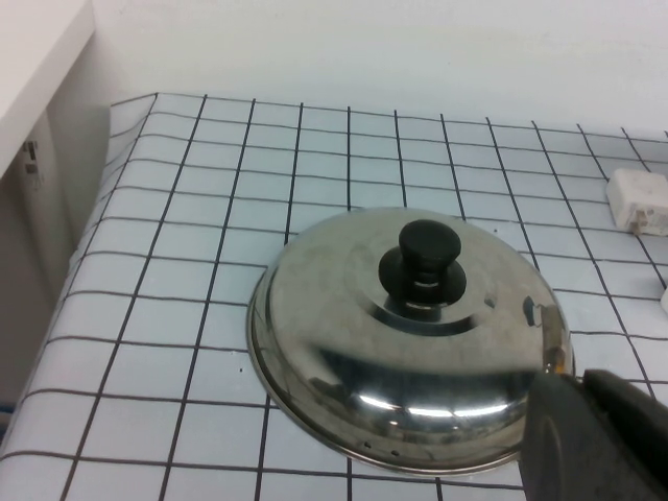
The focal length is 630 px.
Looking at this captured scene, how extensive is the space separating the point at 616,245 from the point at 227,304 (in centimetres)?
33.5

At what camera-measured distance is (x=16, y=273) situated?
748 mm

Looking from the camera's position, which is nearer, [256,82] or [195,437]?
[195,437]

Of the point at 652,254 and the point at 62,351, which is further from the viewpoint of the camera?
the point at 652,254

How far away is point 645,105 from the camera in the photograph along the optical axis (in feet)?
2.30

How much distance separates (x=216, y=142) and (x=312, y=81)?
5.58 inches

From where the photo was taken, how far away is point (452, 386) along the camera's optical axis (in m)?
0.35

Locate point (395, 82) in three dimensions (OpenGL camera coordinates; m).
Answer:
(0.070, 0.191, -0.685)

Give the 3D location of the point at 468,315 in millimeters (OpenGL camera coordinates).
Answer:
(84, -34, -383)

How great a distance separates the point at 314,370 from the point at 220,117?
1.215 ft

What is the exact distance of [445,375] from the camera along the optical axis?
355 millimetres

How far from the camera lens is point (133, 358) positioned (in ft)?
1.31

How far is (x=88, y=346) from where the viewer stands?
405 millimetres

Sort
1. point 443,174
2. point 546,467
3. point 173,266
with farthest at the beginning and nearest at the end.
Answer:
point 443,174, point 173,266, point 546,467

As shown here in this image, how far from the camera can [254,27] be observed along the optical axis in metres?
0.65

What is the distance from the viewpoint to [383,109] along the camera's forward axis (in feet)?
2.30

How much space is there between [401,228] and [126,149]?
29.9 cm

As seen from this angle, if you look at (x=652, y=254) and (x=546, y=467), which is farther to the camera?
(x=652, y=254)

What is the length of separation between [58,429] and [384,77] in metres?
0.48

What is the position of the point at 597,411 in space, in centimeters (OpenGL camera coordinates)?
(3.9, -2.3, -9.4)

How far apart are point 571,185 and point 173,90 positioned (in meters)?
0.43

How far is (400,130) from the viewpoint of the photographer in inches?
26.13

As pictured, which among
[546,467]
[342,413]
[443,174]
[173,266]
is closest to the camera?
[546,467]
